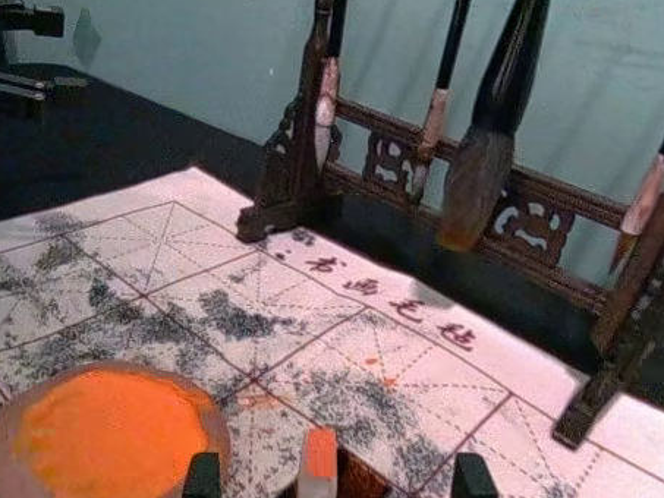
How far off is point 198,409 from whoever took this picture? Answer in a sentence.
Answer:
Along the camera's viewing axis, point 198,409 is 24.8 cm out.
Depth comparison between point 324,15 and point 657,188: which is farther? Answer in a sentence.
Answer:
Between point 324,15 and point 657,188, the more distant from the lens is point 324,15.
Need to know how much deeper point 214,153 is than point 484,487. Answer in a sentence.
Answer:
The distance from the camera to point 214,153 exceeds that to point 484,487 by 42.6 cm.
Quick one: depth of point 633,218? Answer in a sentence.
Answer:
The z-distance from the camera to point 633,218 is 27.1 cm.
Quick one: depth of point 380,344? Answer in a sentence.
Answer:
Point 380,344 is at a depth of 33.2 cm.
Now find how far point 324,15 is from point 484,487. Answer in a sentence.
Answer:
In the real scene, point 484,487 and point 324,15 are separated by 31.8 cm, point to point.
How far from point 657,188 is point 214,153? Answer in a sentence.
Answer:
A straight line from point 214,153 to point 657,188 would be 40.8 cm long.
